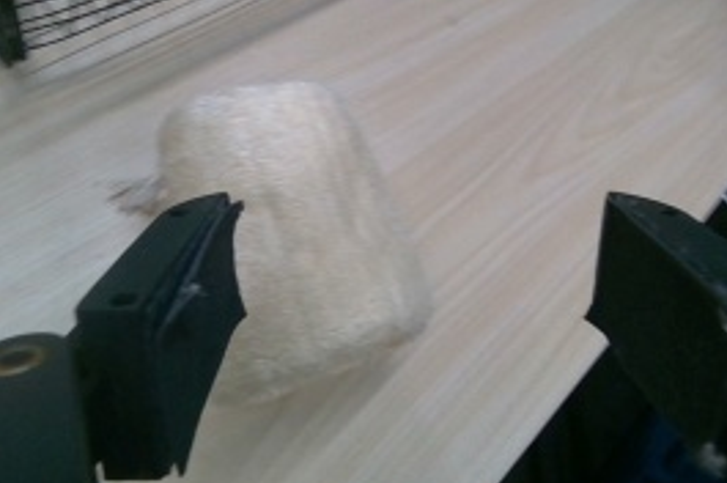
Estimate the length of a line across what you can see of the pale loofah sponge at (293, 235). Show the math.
True size ≈ 7.6 cm
Edge pixels: (256, 86), (328, 373)
Apparent size = √((328 - 256)² + (373 - 86)²) = 296 px
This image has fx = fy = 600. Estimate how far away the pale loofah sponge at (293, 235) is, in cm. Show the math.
Depth = focal length · true size / apparent size = 600 · 7.6 / 296 = 15.4 cm
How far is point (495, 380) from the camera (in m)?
0.215
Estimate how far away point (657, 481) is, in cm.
26.3
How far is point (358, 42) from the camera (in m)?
0.252
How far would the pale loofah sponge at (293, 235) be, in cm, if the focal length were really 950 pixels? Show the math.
Depth = focal length · true size / apparent size = 950 · 7.6 / 296 = 24.4 cm
